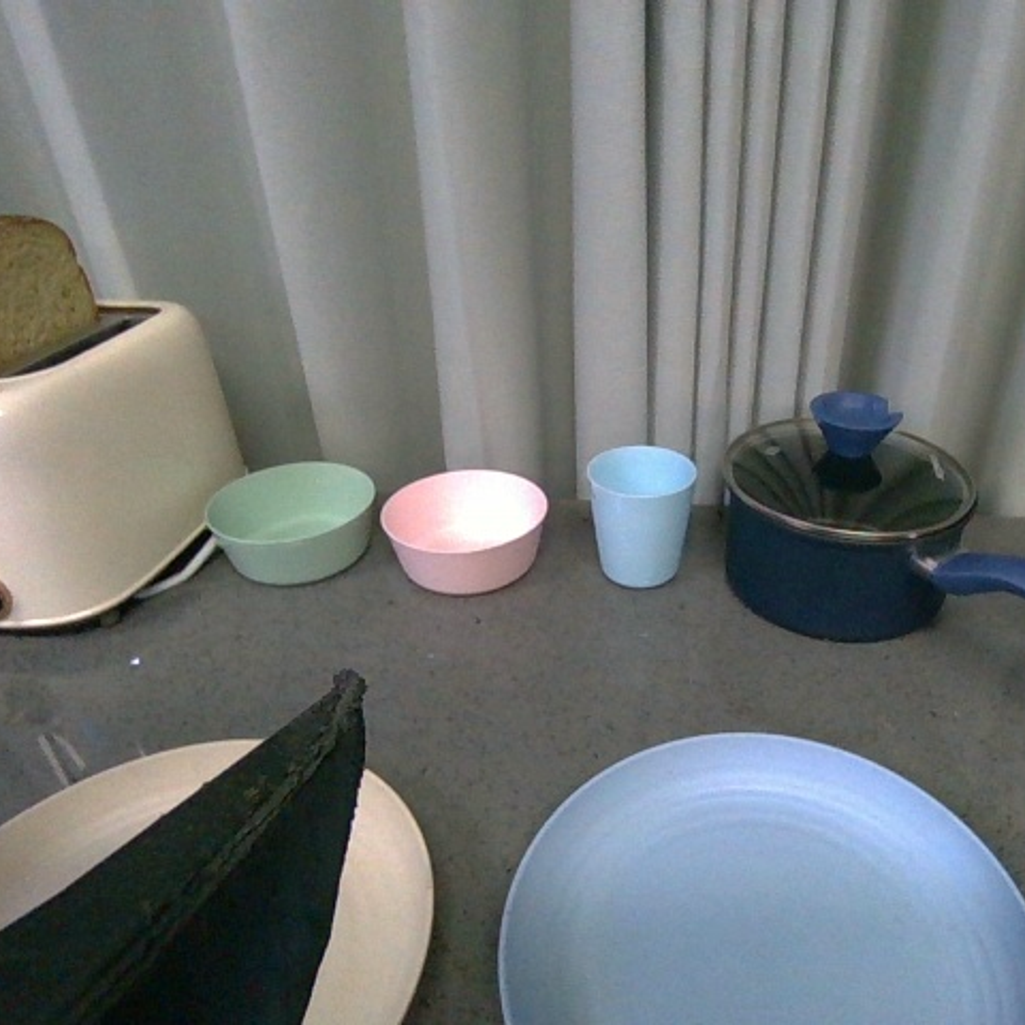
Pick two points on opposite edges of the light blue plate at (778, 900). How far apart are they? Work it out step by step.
True size ≈ 21.8 cm
Opposite edges: (515, 878), (1011, 878)
Size in pixels = 1011 - 515 = 496 px
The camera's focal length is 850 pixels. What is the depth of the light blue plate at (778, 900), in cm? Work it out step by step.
Depth = focal length * true size / size in pixels = 850 * 21.8 / 496 = 37.4 cm
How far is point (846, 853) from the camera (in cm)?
40.6
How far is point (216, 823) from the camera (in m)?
0.074
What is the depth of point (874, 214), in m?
0.606
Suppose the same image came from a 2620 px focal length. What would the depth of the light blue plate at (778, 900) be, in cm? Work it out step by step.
Depth = focal length * true size / size in pixels = 2620 * 21.8 / 496 = 115.2 cm
